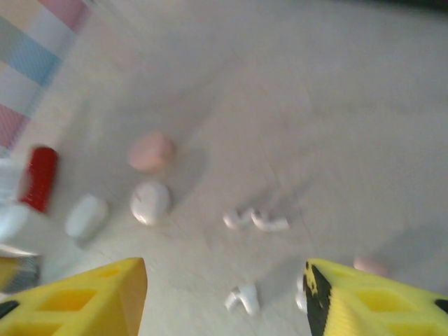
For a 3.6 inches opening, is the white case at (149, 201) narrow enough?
yes
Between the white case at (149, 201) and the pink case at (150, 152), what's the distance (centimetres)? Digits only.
6.3
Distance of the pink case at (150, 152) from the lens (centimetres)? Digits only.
33.3
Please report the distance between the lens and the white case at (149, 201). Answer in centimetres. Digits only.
30.8
